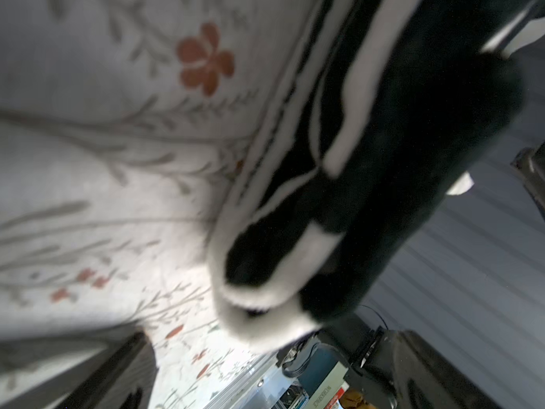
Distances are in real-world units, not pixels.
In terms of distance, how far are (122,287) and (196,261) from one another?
0.081 feet

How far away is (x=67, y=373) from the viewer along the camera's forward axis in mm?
78

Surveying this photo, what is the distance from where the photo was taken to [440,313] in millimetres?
581

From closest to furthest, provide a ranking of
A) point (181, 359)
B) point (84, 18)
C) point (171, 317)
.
point (84, 18) < point (171, 317) < point (181, 359)

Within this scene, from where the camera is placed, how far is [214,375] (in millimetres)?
185

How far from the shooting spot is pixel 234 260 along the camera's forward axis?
0.254 feet

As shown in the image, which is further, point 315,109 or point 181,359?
point 181,359

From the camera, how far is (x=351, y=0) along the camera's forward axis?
62 mm

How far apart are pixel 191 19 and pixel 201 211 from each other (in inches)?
1.90

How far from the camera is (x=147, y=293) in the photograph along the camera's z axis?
8.5cm

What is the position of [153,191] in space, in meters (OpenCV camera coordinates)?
(-0.029, -0.003, 0.064)

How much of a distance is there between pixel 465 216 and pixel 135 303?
1.999ft

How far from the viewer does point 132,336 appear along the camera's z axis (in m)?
0.091

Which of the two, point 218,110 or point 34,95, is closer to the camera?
point 34,95

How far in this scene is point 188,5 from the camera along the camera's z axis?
0.154 ft

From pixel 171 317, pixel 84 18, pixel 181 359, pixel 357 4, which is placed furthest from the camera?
pixel 181 359

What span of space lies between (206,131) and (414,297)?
677mm

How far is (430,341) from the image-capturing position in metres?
0.606

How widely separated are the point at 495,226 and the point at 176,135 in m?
0.620

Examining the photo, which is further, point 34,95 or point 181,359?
point 181,359

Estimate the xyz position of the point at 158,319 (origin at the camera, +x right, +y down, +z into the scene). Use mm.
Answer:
(-41, 39, 96)

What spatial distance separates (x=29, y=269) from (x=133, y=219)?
21mm

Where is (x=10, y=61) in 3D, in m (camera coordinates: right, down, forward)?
(-0.036, -0.018, 0.035)
